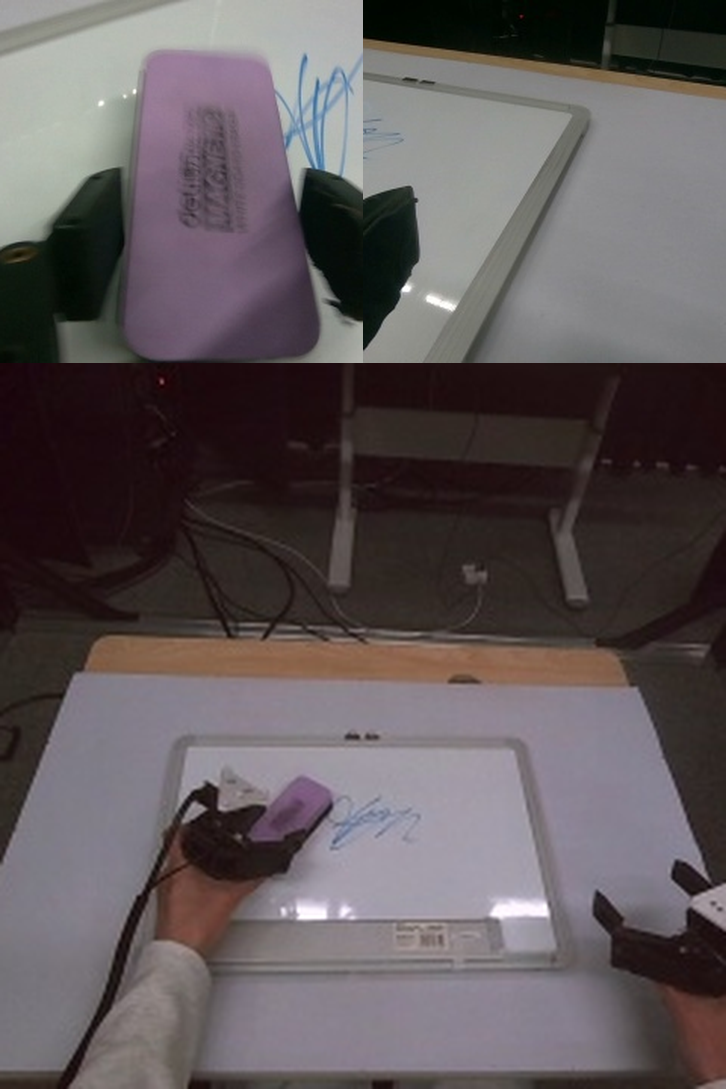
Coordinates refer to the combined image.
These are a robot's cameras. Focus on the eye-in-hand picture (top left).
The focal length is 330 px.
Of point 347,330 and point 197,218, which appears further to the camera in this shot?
point 347,330

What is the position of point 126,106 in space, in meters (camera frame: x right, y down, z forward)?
(-0.026, -0.036, 0.156)

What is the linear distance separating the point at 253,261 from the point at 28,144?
10.7 centimetres

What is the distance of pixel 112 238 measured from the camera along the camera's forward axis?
3.51 inches

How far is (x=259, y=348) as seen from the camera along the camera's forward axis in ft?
0.254

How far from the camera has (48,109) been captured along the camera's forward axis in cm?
15.1

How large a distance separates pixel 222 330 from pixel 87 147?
9.6 centimetres

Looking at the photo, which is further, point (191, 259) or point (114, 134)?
point (114, 134)

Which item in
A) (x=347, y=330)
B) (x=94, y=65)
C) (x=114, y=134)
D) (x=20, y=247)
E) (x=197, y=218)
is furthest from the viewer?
(x=94, y=65)

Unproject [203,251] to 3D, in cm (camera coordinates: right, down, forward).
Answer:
(0.6, 1.8, 8.6)

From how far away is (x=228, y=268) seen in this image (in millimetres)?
84

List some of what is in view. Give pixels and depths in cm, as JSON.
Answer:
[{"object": "purple eraser", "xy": [212, 220], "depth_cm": 9.0}]

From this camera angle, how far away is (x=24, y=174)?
13.3 centimetres

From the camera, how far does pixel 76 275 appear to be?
2.88 inches

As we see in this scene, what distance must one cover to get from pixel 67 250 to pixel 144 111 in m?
0.053

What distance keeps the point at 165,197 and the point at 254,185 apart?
2.6 cm

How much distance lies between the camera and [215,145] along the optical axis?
3.97 inches

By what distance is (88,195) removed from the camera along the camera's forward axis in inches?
3.28
